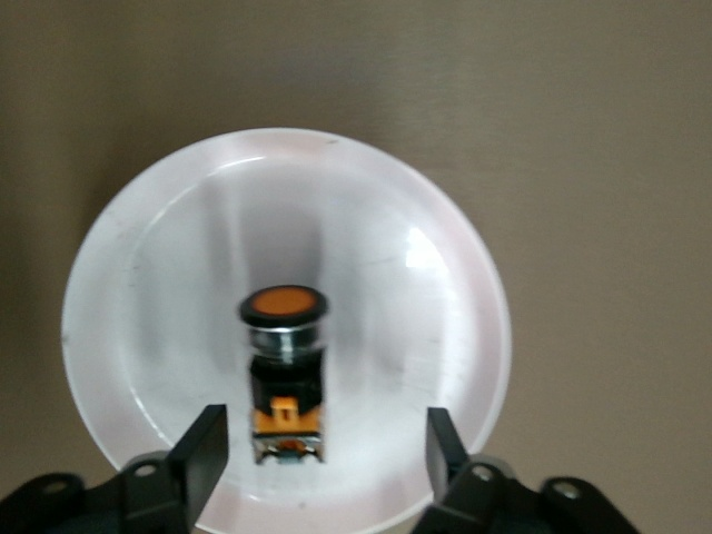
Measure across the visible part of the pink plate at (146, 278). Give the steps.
Real size ≈ 18.5 cm
Edges: (61, 331), (510, 331)
Size in pixels = 510 - 61 = 449 px
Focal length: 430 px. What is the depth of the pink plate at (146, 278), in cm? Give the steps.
Distance from the camera = focal length × real size / size in pixels = 430 × 18.5 / 449 = 17.7 cm
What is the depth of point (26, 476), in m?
0.21
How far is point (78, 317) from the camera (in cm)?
17.8
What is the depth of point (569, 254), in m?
0.19
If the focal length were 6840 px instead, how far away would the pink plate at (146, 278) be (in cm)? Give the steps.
Distance from the camera = focal length × real size / size in pixels = 6840 × 18.5 / 449 = 281.8 cm
